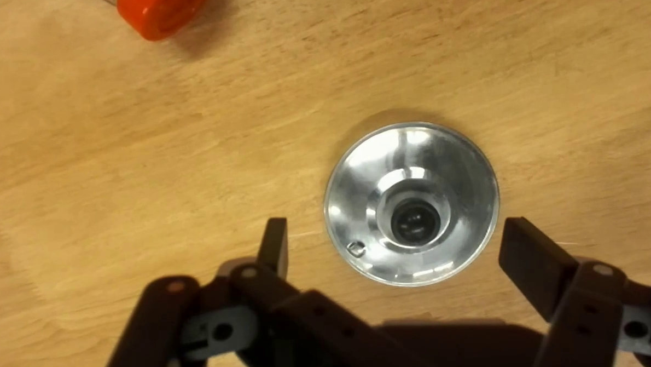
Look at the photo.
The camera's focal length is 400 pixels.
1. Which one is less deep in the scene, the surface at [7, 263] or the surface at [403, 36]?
The surface at [403, 36]
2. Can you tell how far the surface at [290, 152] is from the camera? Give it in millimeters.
229 mm
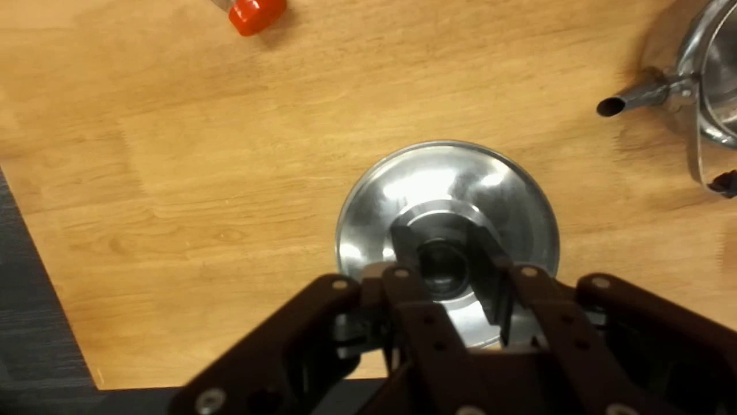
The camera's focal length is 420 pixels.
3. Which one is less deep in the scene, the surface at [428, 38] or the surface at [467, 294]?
The surface at [467, 294]
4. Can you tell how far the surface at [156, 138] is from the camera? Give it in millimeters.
394 mm
